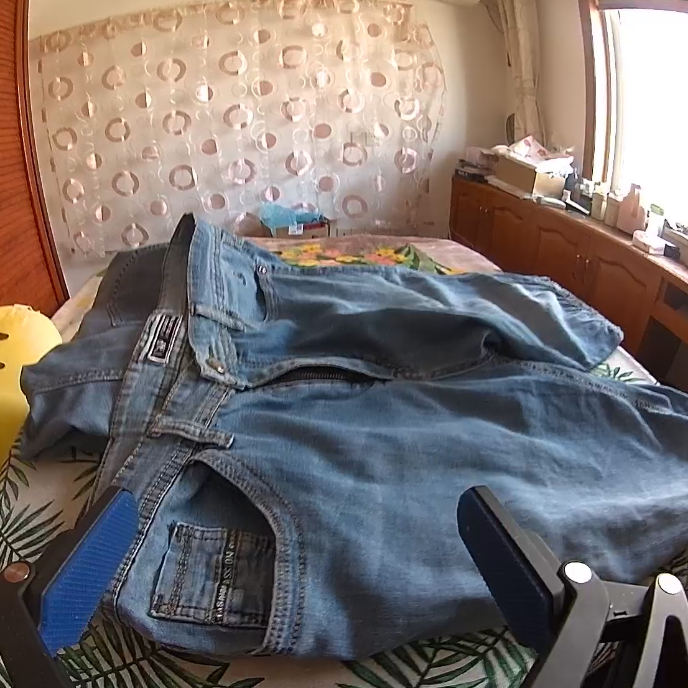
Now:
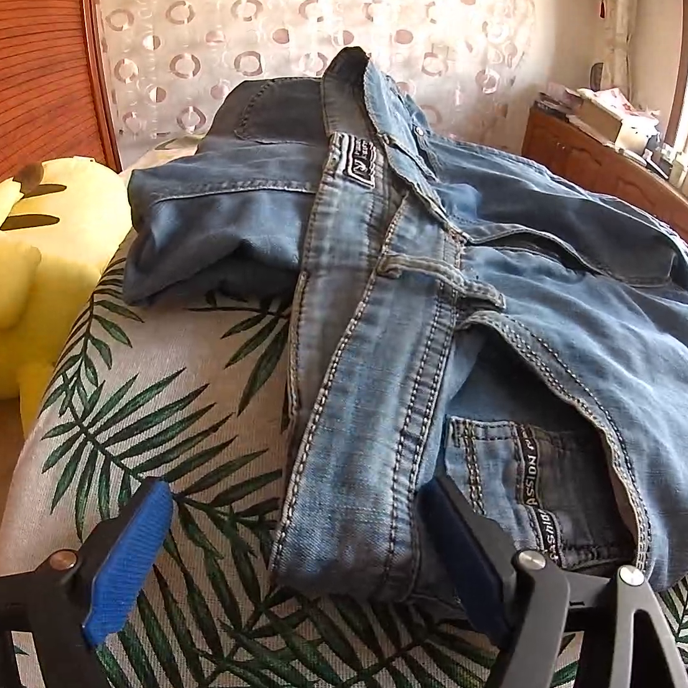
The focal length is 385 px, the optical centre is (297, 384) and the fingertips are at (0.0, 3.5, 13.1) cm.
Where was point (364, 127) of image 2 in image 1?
[183, 298]
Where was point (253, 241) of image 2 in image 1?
[77, 424]
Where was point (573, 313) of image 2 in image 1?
[309, 436]
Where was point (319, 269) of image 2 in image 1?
[118, 436]
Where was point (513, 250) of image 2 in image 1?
[287, 385]
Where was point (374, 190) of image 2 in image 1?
[166, 365]
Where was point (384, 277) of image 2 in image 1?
[149, 437]
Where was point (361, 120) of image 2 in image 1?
[184, 290]
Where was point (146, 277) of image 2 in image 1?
[31, 443]
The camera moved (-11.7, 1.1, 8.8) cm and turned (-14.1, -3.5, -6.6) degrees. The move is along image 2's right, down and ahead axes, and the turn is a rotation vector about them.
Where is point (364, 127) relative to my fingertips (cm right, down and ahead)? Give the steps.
Same point in image 1: (183, 298)
Lens distortion: too large to triangulate
Estimated depth ≈ 21.9 cm
Right of the camera ≈ 4.6 cm
Down from the camera ≈ -17.7 cm
From the fingertips = (right, down, depth) - fingertips = (4.6, -17.7, 21.9) - (0.0, 3.5, 13.1) = (4.6, -21.2, 8.8) cm
Is that point where the fingertips would close? no
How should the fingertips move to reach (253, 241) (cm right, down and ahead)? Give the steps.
Same point in image 1: (77, 424)
Lens distortion: too large to triangulate
Estimated depth ≈ 15.2 cm
Right of the camera ≈ -1.8 cm
Down from the camera ≈ -6.0 cm
From the fingertips = (right, down, depth) - fingertips = (-1.8, -6.0, 15.2) - (0.0, 3.5, 13.1) = (-1.8, -9.5, 2.1) cm
Is that point where the fingertips would close? no
